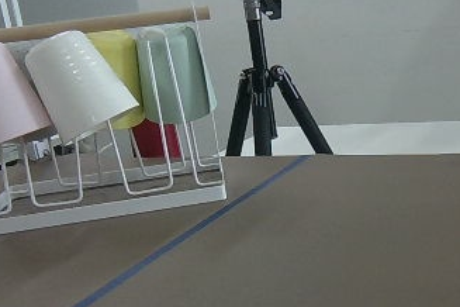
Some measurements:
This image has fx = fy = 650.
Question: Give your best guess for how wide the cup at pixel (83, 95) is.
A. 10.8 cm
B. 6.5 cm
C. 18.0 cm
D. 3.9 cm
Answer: B. 6.5 cm

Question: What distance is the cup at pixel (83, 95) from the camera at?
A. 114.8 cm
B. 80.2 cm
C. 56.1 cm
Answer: C. 56.1 cm

